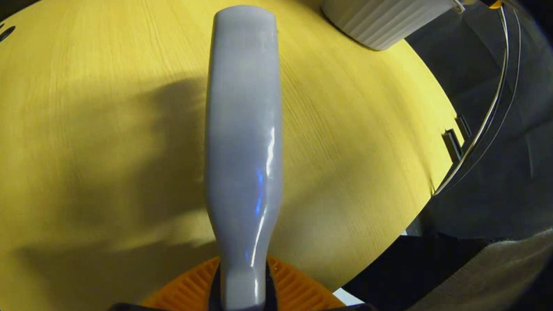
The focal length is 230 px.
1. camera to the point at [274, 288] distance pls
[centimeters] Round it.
9 cm.
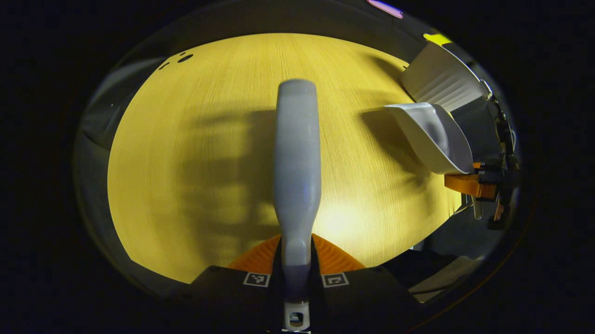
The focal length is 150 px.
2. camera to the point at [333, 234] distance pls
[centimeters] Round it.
16 cm.
